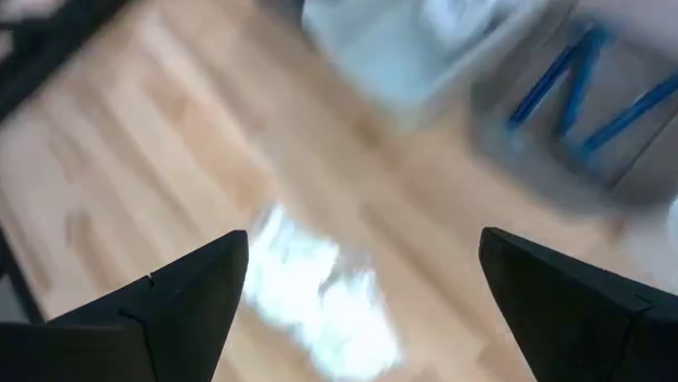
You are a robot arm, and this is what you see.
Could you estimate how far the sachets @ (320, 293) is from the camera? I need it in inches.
~11.5 inches.

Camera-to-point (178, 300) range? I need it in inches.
~2.7 inches.

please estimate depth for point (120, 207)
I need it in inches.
~15.3 inches.

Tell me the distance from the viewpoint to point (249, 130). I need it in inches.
~14.9 inches.

